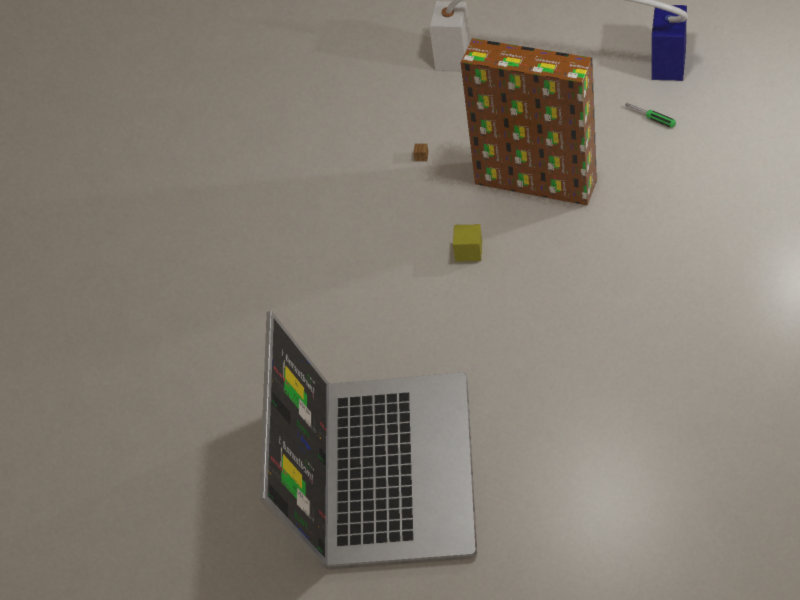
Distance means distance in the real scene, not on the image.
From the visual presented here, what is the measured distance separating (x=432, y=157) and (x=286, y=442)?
0.722 meters

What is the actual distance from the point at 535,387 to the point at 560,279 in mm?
217

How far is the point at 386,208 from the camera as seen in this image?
2.844 metres

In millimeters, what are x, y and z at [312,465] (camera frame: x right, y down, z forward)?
(-128, 242, 2454)

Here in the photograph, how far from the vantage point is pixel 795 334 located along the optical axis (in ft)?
8.466

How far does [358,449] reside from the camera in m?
2.525

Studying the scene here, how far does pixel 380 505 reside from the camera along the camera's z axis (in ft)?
8.065

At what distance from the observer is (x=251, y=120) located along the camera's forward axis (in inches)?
118.78

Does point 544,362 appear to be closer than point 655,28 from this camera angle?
Yes

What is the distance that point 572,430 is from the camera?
2517mm

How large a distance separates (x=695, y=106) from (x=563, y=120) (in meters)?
0.363

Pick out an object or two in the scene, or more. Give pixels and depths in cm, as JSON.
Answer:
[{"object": "box", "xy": [531, 120], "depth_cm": 268.2}, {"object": "cube", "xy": [420, 152], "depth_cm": 288.7}]

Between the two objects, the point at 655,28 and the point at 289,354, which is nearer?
the point at 289,354

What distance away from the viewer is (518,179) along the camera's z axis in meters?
2.805

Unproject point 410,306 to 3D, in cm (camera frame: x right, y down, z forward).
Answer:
(1.7, 1.0, 270.4)

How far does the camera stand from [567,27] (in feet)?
10.085

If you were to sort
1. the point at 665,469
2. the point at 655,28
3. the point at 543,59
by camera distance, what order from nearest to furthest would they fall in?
the point at 665,469
the point at 543,59
the point at 655,28

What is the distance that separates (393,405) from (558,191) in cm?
49.3
